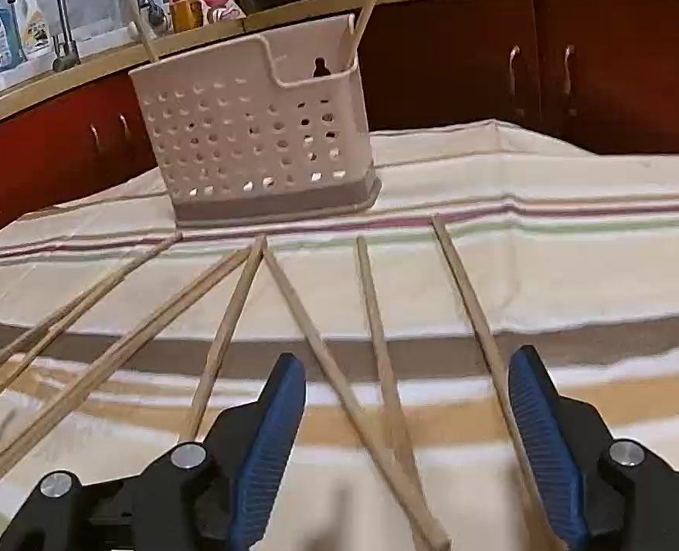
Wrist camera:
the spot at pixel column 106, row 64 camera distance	805 mm
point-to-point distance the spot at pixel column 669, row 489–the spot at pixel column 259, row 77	331 mm
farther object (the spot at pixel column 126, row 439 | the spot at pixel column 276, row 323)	The spot at pixel column 276, row 323
